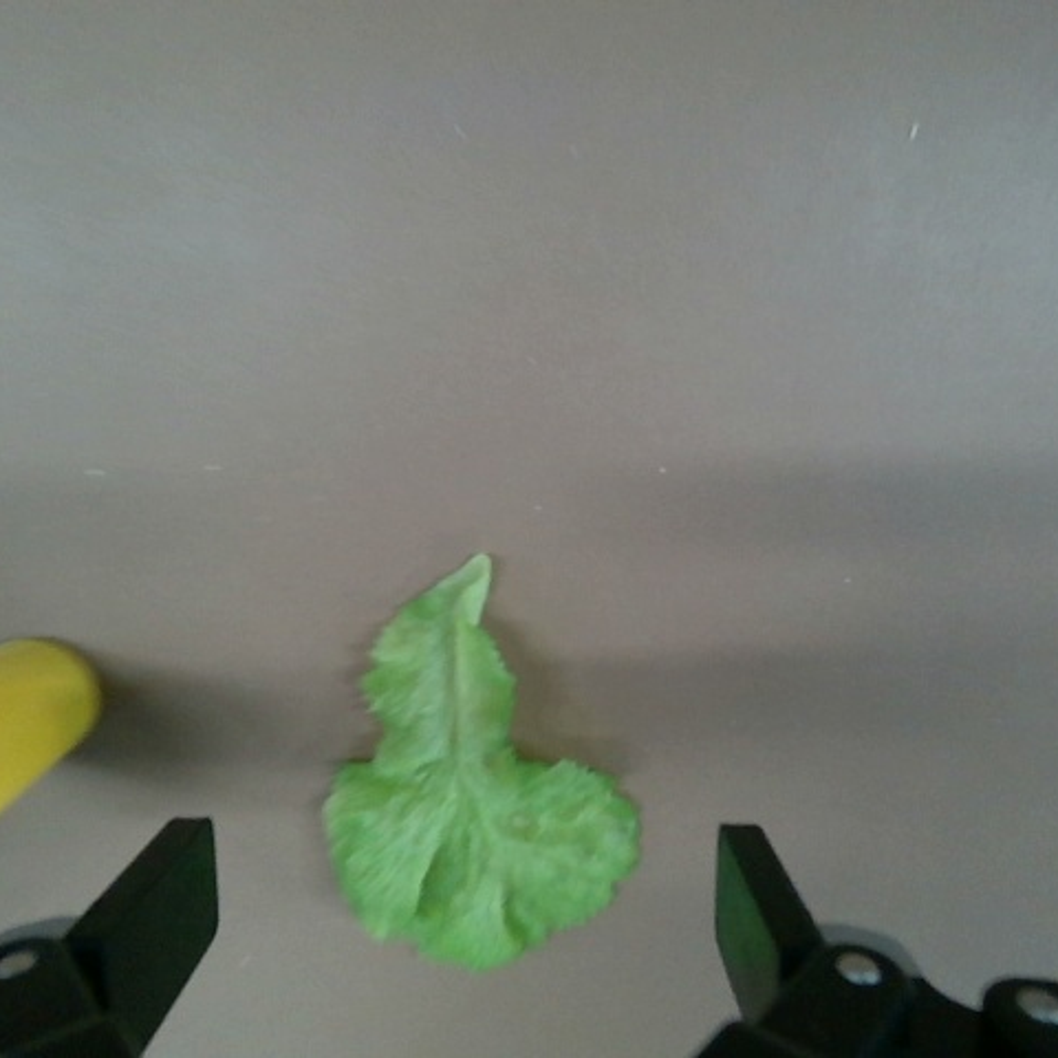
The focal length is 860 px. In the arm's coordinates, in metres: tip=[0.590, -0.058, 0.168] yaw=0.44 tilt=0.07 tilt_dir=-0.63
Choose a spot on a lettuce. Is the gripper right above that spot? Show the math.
Lettuce: pixel (470, 792)
Spot straight below the gripper: (482, 619)
Gap right in the picture ~ -0.005 m
Gap up in the picture ~ -0.069 m
Picture right, in the arm's axes = (cos(yaw), sin(yaw)) = (cos(0.44), sin(0.44)) = (0.905, 0.426)
Picture up, in the arm's axes = (-sin(yaw), cos(yaw)) = (-0.426, 0.905)
Move = gap right * picture right + gap up * picture up = -0.005 * (0.905, 0.426) + (-0.069) * (-0.426, 0.905) = (0.025, -0.065) m
Target = tip + move = (0.590, -0.058) + (0.025, -0.065) = (0.615, -0.123) m
Length of the move = sqrt(0.025**2 + (-0.065)**2) = 0.070 m
Lined up (within 0.02 m)? 0.070 >= 0.02, so no
